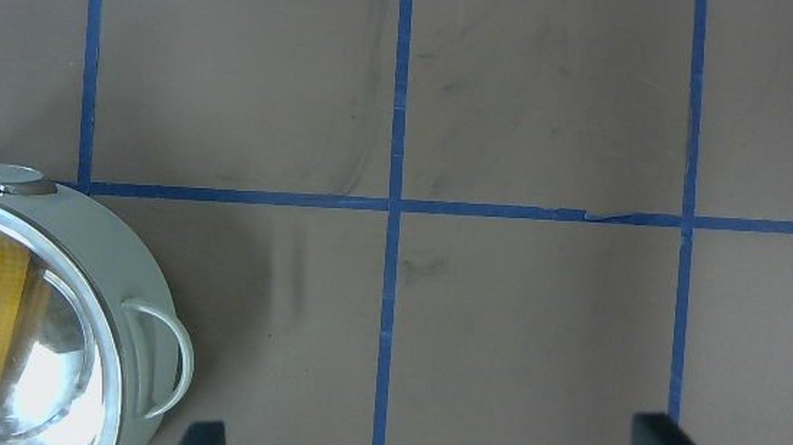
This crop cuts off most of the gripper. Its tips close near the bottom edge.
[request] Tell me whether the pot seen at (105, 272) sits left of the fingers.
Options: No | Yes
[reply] Yes
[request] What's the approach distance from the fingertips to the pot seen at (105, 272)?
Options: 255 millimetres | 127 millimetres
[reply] 255 millimetres
